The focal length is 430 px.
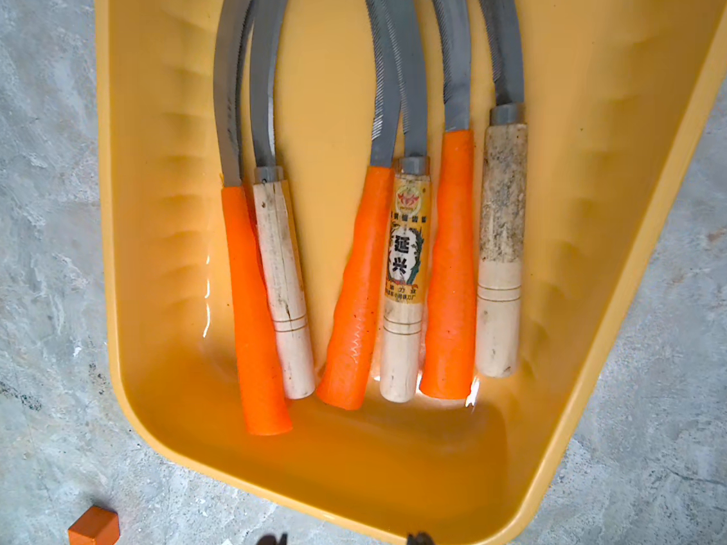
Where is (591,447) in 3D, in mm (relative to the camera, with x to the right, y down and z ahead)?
(144, 105, 277)

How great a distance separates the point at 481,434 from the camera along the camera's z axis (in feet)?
0.895

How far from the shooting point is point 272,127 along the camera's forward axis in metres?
0.254

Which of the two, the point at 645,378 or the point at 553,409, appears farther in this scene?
the point at 645,378

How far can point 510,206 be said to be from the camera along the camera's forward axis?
0.229 metres

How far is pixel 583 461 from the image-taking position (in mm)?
280

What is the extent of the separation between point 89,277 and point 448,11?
11.68 inches

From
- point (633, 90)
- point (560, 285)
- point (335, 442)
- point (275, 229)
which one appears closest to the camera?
point (633, 90)

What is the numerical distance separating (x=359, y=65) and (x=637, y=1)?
13.0 centimetres

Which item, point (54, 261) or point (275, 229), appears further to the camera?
point (54, 261)

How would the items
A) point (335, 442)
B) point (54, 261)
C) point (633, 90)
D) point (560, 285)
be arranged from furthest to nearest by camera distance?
point (54, 261)
point (335, 442)
point (560, 285)
point (633, 90)

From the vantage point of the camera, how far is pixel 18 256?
1.084ft

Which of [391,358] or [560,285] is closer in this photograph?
[560,285]

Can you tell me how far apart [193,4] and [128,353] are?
188mm

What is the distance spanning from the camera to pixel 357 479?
26.1 cm

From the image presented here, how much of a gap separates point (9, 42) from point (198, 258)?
0.610ft

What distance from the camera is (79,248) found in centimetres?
31.7

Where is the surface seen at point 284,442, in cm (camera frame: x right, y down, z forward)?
(-5.2, 10.4, 27.3)

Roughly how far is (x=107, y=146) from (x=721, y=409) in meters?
0.361

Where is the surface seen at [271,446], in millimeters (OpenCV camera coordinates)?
(-59, 105, 268)

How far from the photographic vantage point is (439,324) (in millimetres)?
253

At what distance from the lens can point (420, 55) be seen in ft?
0.755

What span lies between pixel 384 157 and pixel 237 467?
0.624 feet
